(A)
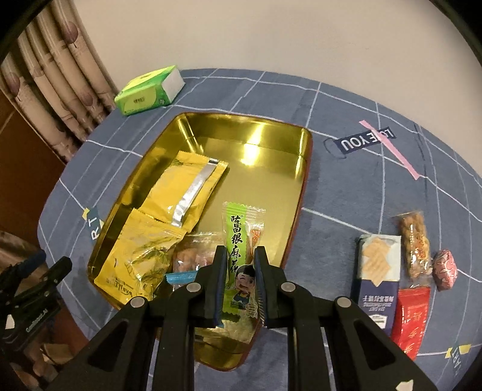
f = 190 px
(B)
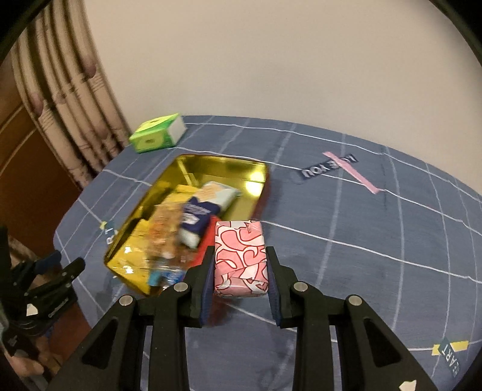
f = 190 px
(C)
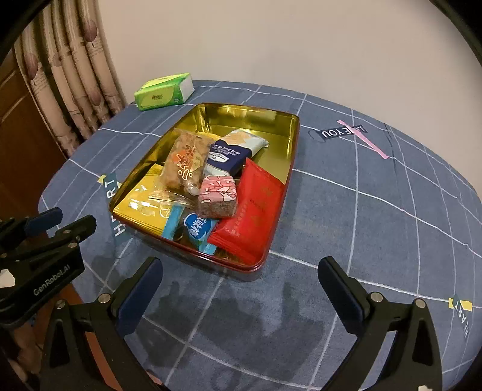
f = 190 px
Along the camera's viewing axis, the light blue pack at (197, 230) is 15.4 cm out.
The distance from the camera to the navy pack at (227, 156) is 22.2 cm.
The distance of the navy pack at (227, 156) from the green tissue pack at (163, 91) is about 30.0 cm.
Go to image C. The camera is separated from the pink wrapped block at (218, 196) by 15.1 cm.
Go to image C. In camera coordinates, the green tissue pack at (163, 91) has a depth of 35.6 cm.
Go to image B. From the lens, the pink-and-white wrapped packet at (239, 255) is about 10.7 cm away.
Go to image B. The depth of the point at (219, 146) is 40.8 cm.
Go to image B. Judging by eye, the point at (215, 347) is 16.6 cm from the camera.
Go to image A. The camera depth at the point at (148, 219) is 17.6 cm.
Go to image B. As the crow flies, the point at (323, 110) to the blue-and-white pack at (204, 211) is 35.6 cm.
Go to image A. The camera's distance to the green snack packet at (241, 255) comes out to 11.7 cm.
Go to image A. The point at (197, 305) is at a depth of 7.2 cm.
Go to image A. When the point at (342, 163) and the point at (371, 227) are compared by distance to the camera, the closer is the point at (371, 227).
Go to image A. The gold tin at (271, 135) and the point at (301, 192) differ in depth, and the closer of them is the point at (301, 192).
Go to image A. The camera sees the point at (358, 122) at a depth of 23.8 cm.
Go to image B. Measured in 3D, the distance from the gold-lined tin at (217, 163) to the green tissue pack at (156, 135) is 22.7 cm.
